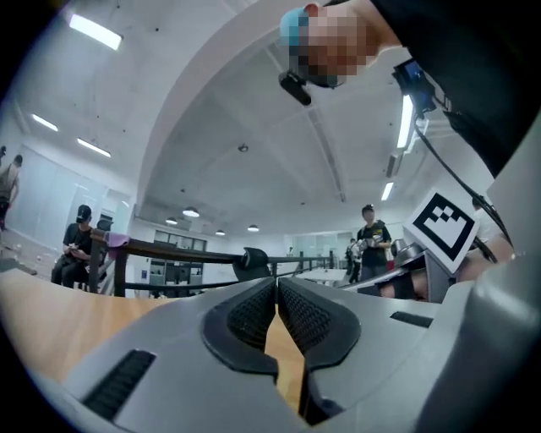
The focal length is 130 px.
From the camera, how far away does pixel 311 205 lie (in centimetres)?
577.5

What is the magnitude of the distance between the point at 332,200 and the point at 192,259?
5732 millimetres

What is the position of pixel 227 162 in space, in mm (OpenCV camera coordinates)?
(-1274, -1506, 3355)

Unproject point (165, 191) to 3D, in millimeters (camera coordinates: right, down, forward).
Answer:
(-4360, -985, 4231)

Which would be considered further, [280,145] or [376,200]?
[376,200]

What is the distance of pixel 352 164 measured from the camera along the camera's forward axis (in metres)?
3.18

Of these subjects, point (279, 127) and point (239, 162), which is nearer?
point (279, 127)

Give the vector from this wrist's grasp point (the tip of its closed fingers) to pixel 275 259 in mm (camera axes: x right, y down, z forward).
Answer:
(33, 498, 1453)

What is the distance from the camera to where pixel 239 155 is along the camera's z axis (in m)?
3.13

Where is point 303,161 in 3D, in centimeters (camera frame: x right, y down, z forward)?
(84.2, -150.0, 334.0)

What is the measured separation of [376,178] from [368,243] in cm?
334.9

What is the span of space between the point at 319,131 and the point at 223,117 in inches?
79.36

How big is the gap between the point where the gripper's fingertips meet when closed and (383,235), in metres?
2.19

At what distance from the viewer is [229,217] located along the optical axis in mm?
6579

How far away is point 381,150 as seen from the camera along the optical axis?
250.7cm

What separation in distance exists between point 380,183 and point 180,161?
6713 mm

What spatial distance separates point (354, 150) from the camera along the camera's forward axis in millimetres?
2693

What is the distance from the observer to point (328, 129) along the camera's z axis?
7.425 ft

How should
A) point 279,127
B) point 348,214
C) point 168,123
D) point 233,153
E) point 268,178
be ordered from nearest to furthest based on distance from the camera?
1. point 168,123
2. point 279,127
3. point 233,153
4. point 268,178
5. point 348,214

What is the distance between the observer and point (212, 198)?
5.04m

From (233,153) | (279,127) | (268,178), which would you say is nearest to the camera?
(279,127)

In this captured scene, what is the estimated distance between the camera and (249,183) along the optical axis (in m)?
4.30

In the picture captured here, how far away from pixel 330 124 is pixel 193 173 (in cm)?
408.5

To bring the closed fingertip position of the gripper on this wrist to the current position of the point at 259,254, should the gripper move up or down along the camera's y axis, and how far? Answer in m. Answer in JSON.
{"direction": "down", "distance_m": 0.285}

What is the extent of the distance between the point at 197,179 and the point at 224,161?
55.43 inches

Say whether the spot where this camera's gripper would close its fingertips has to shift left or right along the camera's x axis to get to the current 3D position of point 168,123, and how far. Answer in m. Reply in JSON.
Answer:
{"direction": "left", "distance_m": 1.154}

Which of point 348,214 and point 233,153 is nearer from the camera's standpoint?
point 233,153
